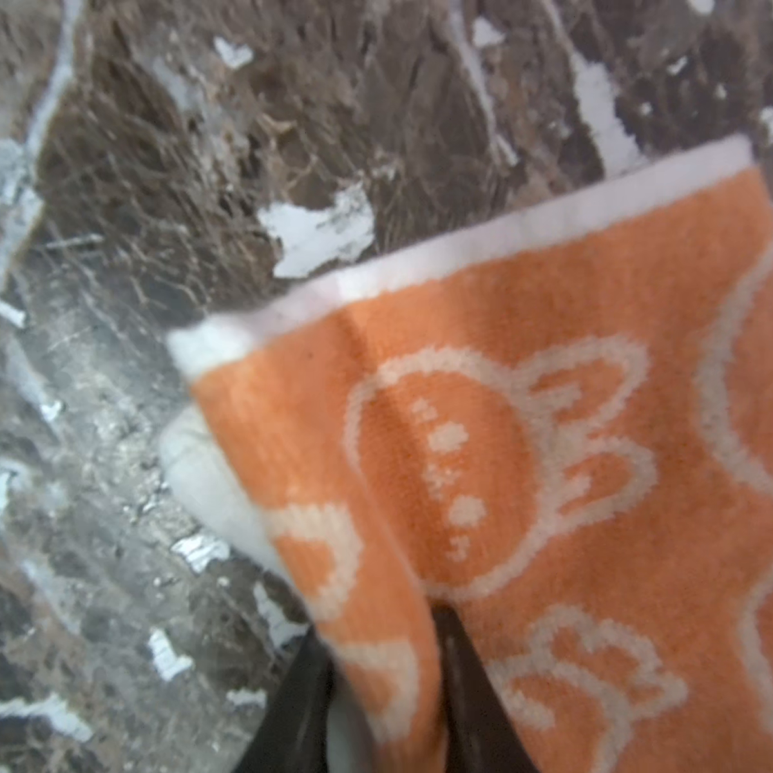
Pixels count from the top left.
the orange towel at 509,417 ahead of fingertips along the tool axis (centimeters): 1.2
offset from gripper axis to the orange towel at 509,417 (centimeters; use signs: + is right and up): [2.6, 4.4]
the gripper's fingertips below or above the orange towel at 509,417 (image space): below
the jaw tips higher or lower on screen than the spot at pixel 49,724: higher
